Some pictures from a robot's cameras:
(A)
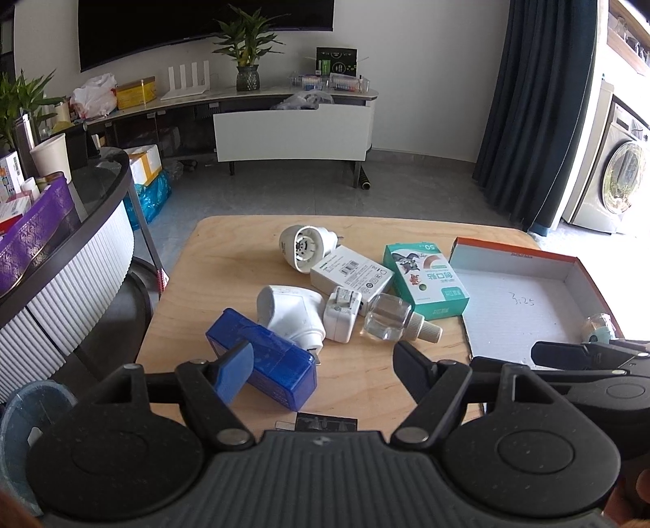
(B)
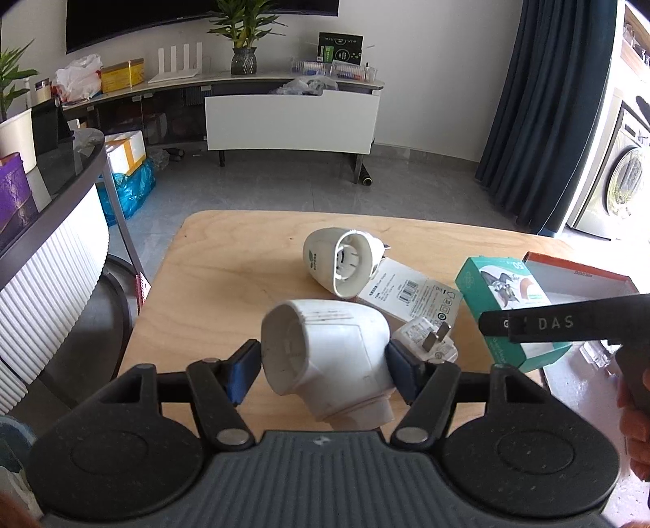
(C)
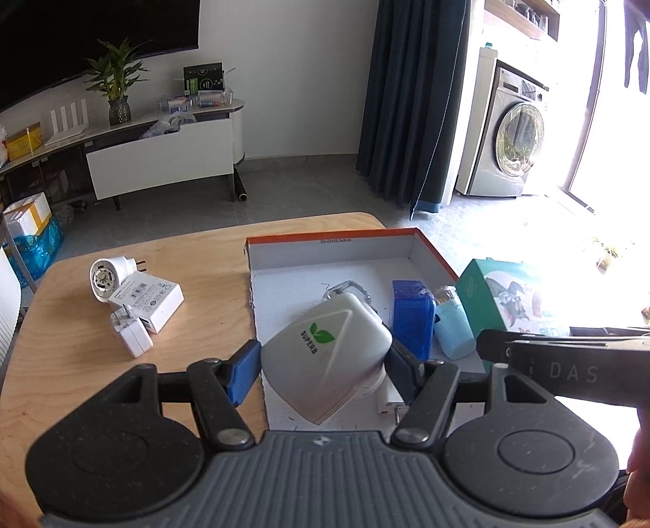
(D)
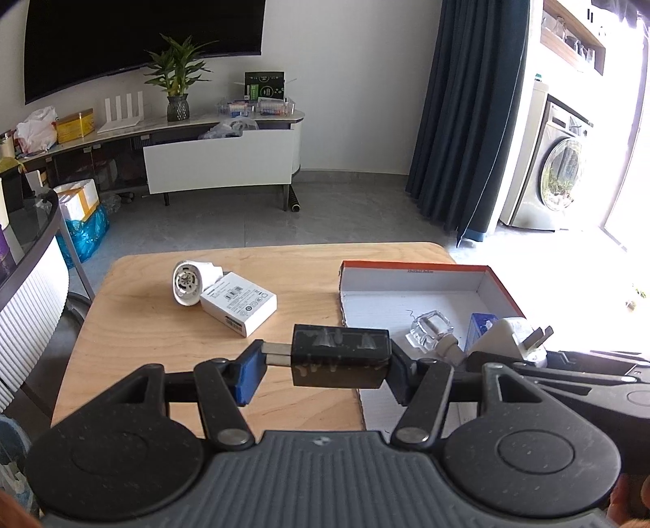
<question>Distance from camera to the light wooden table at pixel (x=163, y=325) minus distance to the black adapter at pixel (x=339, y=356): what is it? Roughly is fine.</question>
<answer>213 mm.</answer>
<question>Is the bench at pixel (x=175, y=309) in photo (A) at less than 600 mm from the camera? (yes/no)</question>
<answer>Yes.</answer>
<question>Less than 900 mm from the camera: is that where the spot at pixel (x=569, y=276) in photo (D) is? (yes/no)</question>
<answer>No.</answer>
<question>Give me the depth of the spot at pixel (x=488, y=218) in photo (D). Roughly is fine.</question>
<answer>1265 mm.</answer>
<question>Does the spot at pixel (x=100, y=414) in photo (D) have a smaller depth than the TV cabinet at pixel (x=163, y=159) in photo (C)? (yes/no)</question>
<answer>Yes.</answer>
